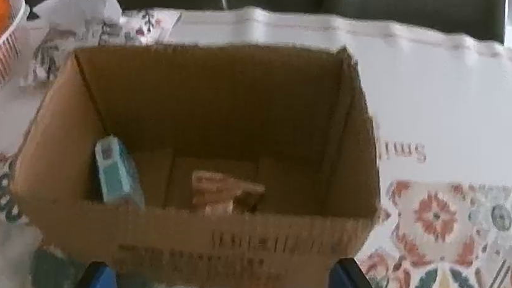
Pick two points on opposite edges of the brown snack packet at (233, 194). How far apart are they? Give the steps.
True span ≈ 6.3 cm
Edges: (191, 190), (259, 198)
Span in the image = √((259 - 191)² + (198 - 190)²) = 68 px
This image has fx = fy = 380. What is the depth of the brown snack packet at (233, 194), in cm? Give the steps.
Depth = focal length × true span / span in the image = 380 × 6.3 / 68 = 35.2 cm
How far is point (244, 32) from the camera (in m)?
0.529
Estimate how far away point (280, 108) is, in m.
0.327
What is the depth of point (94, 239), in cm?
25.6
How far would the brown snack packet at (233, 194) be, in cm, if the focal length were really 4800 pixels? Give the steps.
Depth = focal length × true span / span in the image = 4800 × 6.3 / 68 = 444.7 cm
